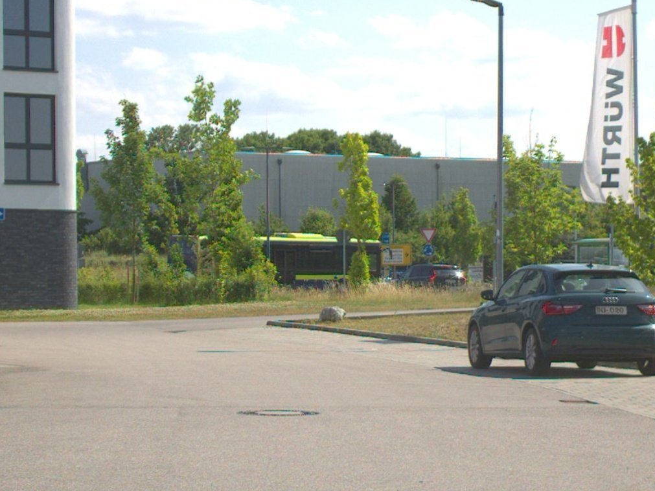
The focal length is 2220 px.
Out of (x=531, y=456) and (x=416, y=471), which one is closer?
(x=416, y=471)

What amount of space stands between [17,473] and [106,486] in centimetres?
112

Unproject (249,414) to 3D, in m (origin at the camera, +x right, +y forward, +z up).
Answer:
(-0.72, 20.31, -1.54)

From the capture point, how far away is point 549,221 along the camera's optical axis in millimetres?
46444

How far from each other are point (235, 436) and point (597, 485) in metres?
4.63

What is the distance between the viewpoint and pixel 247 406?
21165mm

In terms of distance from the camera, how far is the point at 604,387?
2502cm

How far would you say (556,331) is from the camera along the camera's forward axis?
2753 cm

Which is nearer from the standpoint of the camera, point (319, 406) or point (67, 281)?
point (319, 406)

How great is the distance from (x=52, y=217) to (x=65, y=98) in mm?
3527

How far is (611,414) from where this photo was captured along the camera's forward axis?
20.8 meters

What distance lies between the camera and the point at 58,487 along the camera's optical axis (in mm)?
14231

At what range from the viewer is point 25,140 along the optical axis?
205ft

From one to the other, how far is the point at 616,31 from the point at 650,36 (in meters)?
1.23

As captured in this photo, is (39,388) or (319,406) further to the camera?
(39,388)

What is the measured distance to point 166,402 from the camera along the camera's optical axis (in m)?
21.7

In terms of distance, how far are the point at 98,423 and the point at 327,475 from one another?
4856mm

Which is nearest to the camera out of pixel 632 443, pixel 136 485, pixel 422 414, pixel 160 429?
pixel 136 485

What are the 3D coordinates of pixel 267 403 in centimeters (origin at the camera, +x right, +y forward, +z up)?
(-58, 2176, -154)

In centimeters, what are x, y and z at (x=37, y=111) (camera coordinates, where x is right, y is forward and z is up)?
(-820, 6285, 376)

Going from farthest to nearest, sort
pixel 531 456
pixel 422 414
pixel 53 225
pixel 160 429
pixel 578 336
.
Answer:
pixel 53 225, pixel 578 336, pixel 422 414, pixel 160 429, pixel 531 456

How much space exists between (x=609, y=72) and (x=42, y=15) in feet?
75.3

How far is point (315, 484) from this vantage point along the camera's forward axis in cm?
1436
